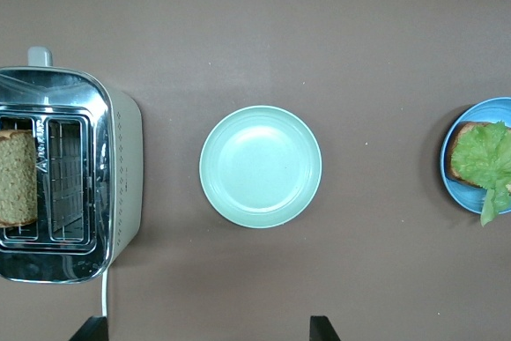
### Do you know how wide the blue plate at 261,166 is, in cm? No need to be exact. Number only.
20

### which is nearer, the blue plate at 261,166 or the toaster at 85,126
toaster

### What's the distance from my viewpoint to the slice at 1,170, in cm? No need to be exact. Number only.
35

